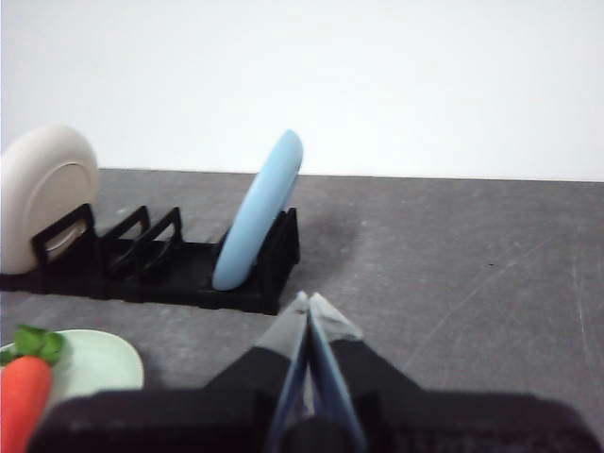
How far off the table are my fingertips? ~0.223 m.
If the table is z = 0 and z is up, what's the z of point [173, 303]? ~0.000 m.
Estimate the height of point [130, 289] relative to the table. ~0.019 m.
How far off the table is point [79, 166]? ~0.137 m.
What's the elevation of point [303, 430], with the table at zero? ~0.236 m.
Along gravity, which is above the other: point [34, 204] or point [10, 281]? Point [34, 204].
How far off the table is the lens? ~0.309 m.
